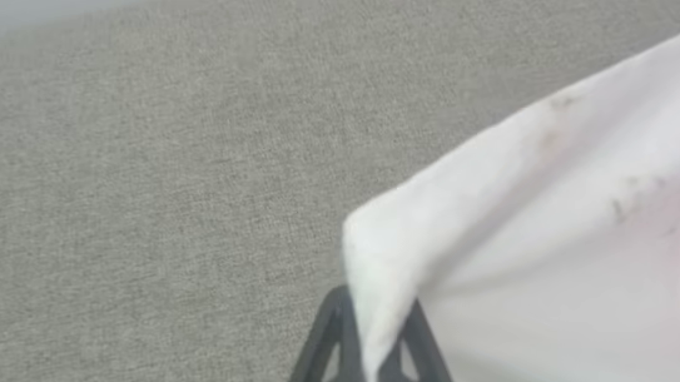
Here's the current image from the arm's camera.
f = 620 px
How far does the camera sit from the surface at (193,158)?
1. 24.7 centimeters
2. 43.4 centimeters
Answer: 1
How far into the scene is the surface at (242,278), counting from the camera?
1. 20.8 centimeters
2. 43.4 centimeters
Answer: 1
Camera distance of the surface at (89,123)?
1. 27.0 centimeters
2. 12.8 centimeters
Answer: 1
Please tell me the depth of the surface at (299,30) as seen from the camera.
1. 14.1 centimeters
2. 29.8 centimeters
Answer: 2
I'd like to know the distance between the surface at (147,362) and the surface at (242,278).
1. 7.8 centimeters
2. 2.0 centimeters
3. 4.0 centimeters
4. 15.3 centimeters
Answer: 3
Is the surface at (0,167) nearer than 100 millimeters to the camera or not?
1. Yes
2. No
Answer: 2
